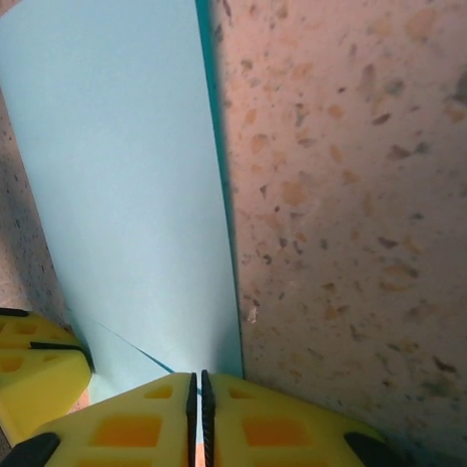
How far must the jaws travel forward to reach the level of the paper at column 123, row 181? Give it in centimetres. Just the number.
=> 3.3
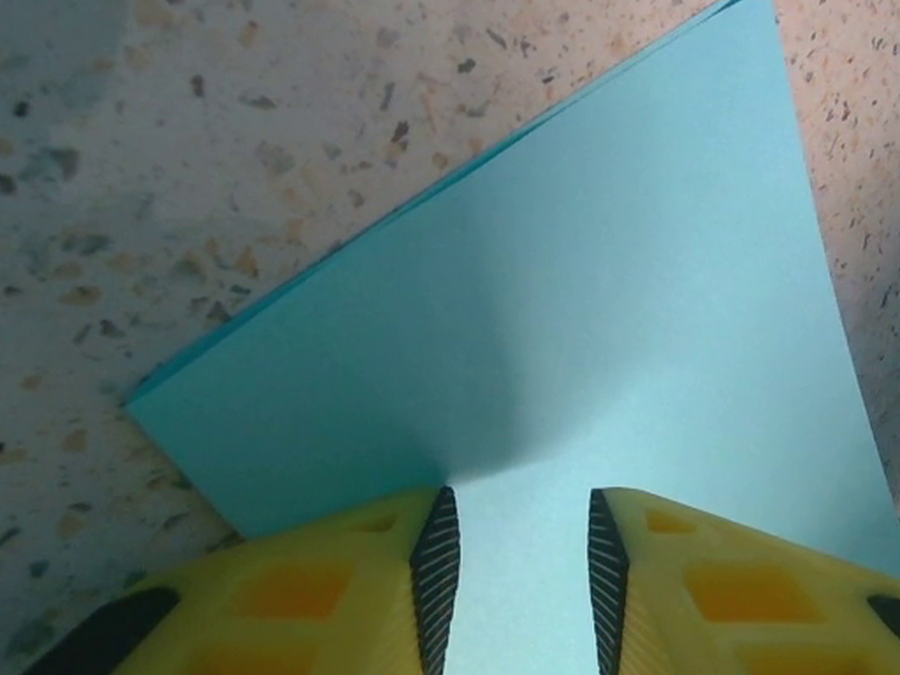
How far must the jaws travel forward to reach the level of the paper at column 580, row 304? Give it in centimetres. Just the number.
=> 1.7
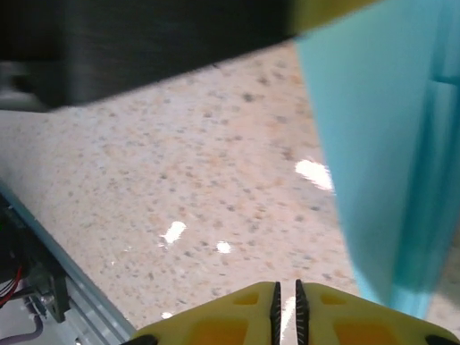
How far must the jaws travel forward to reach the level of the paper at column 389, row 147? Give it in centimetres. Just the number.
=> 1.9
